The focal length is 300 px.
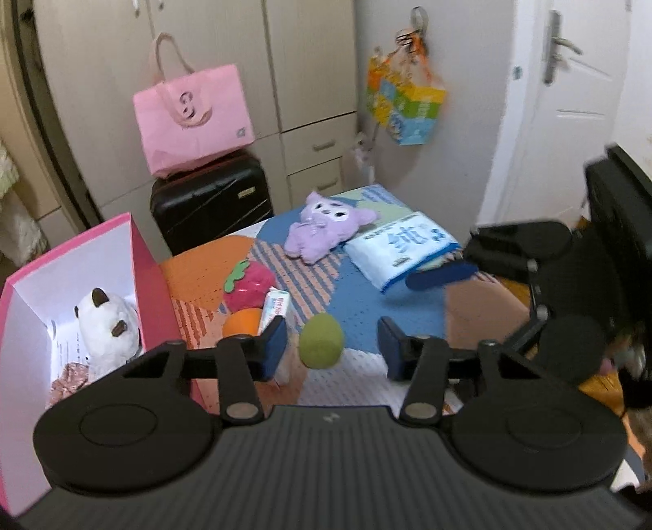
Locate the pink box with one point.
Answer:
(151, 277)

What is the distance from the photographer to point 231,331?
0.258 metres

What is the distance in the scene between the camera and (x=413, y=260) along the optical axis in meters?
0.327

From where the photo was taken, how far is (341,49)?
93.5 cm

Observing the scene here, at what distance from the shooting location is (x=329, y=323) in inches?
10.32

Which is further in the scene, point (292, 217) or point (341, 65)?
point (341, 65)

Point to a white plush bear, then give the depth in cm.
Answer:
[108,326], 22.7 cm

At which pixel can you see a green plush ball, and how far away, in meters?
[322,341], 0.248 meters

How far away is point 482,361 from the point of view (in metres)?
0.079

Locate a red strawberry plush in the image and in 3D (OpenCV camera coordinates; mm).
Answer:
(249,285), at (-79, 34, 293)

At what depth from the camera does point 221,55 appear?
0.738 metres

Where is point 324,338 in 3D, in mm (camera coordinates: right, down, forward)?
(-4, 74, 249)

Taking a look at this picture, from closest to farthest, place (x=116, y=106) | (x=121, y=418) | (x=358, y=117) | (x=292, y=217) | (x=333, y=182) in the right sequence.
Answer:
(x=121, y=418) → (x=292, y=217) → (x=116, y=106) → (x=358, y=117) → (x=333, y=182)

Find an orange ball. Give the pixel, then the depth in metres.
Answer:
(243, 322), 0.260 metres

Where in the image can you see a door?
(571, 102)

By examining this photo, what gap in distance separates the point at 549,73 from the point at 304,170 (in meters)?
0.948

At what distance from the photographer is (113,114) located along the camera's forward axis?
651 millimetres

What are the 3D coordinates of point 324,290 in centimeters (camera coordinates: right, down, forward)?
(-0.5, 4.2, 32.7)

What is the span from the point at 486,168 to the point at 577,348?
2.379 ft

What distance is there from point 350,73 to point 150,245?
983 millimetres

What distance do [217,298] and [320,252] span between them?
0.130m

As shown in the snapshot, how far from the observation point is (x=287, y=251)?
352 millimetres

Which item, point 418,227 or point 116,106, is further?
point 116,106
